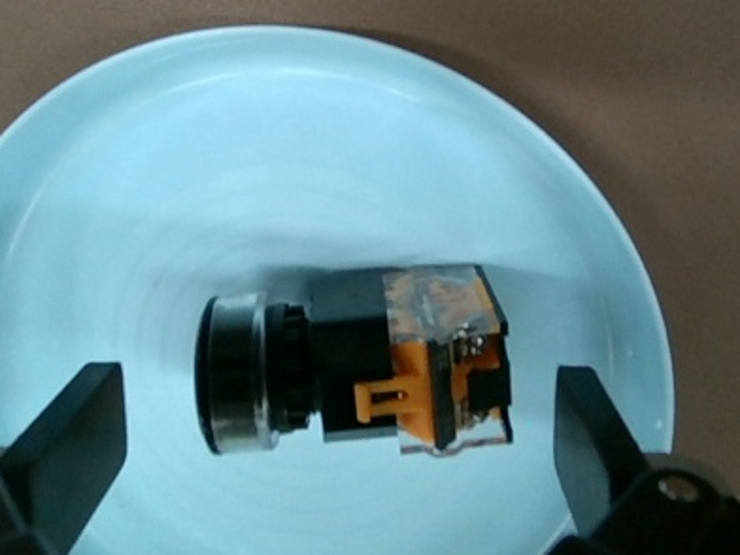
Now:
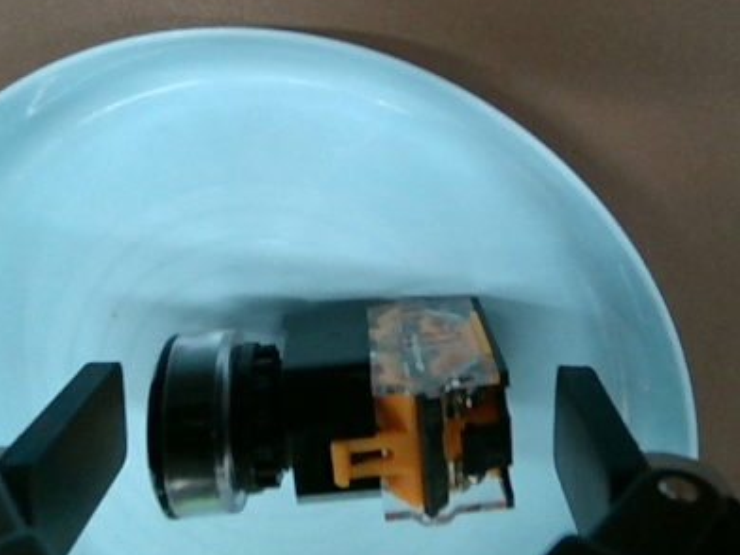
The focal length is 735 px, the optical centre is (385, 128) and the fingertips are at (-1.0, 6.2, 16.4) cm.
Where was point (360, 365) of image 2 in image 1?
[377, 319]
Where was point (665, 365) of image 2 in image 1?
[646, 327]
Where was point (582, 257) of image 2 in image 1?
[574, 230]
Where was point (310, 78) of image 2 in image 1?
[333, 70]
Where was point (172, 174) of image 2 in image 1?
[209, 157]
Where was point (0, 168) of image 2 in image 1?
[56, 154]
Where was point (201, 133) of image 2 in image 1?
[234, 120]
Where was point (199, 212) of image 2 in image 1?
[232, 191]
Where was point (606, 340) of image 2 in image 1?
[594, 304]
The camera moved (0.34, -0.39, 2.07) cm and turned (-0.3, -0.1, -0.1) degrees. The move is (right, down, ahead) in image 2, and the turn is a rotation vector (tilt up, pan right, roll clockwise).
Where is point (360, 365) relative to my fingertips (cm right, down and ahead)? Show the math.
Match in image 1: (377, 319)
Lens distortion: small
Corrected for the turn = (377, 319) rotated by (0.3, 0.1, 0.1) degrees = (378, 315)
Disparity in y = 315 − 365 = -50 px
Pixels from centre = 315 − 128 = 187 px
Depth = (focal length × move down − pixels from centre × move ahead) / disparity = (735 × (-0.39) − 187 × 2.07) / (-50) = (-286.65 − 387.09) / (-50) = -673.74 / (-50) = 13.5 cm
Right of the camera = (x − centre x) × depth / focal length = (360 − 385) × 13.5 / 735 = -0.5 cm
Down from the camera = (y − centre y) × depth / focal length = (365 − 128) × 13.5 / 735 = 4.4 cm
From the fingertips = (right, down, depth) − fingertips = (-0.5, 4.4, 13.5) − (-1.0, 6.2, 16.4) = (0.5, -1.8, -2.9) cm
If I closed now, would that point be between the fingertips? no
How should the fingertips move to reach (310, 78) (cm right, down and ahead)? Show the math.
Match in image 1: (333, 70)
Lens distortion: small
Corrected for the turn = (333, 70) rotated by (0.3, 0.1, 0.1) degrees = (334, 66)
Disparity in x = 334 − 310 = 24 px
Pixels from centre = 334 − 385 = -51 px
Depth = (focal length × move right − pixels from centre × move ahead) / disparity = (735 × 0.34 − (-51) × 2.07) / 24 = (249.9 − (-105.57)) / 24 = 355.47 / 24 = 14.8 cm
Right of the camera = (x − centre x) × depth / focal length = (310 − 385) × 14.8 / 735 = -1.5 cm
Down from the camera = (y − centre y) × depth / focal length = (78 − 128) × 14.8 / 735 = -1.0 cm
From the fingertips = (right, down, depth) − fingertips = (-1.5, -1.0, 14.8) − (-1.0, 6.2, 16.4) = (-0.5, -7.2, -1.6) cm
If I closed now, would that point be between the fingertips? no
